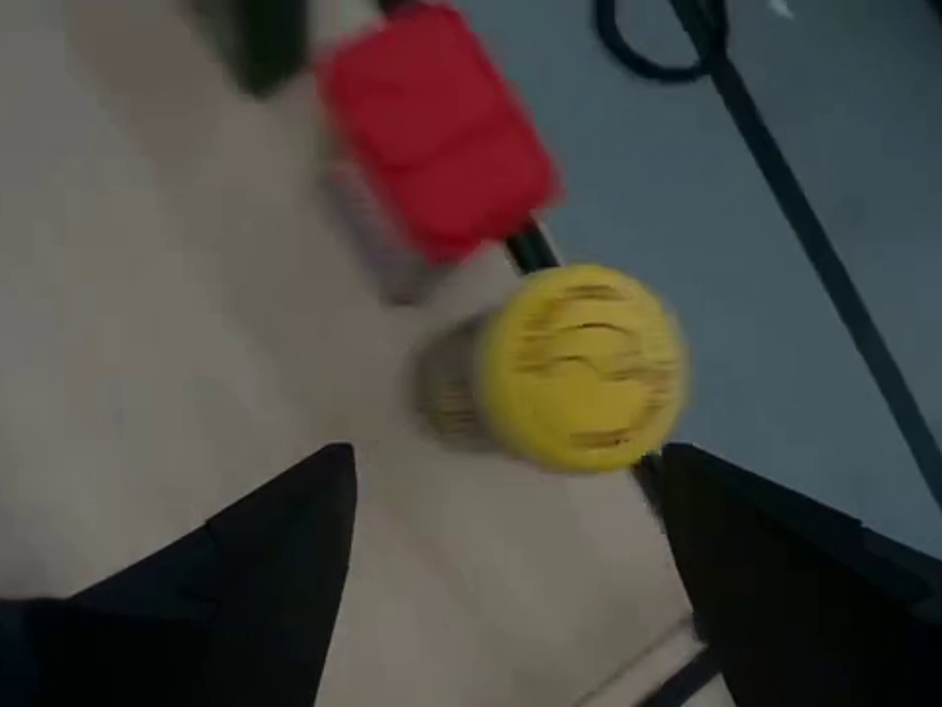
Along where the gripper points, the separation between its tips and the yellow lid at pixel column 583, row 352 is 3.7 cm.
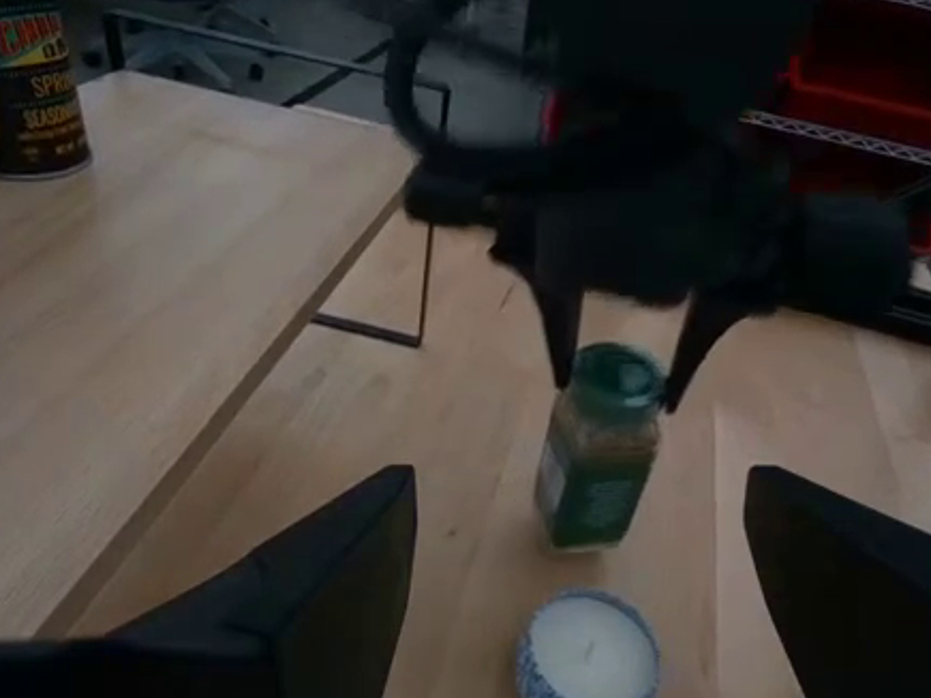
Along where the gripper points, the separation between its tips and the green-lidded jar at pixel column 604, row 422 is 18.3 cm.
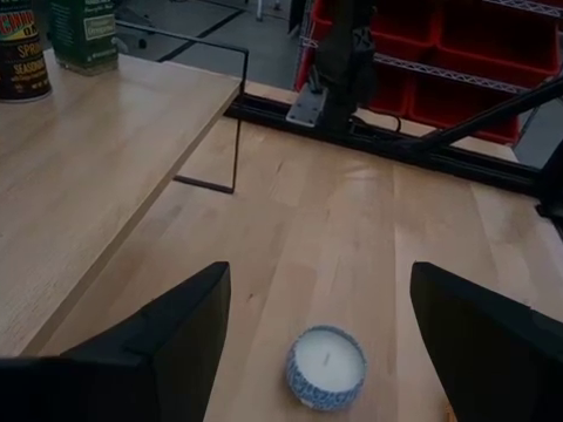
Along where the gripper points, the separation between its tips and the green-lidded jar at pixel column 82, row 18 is 26.1 cm.
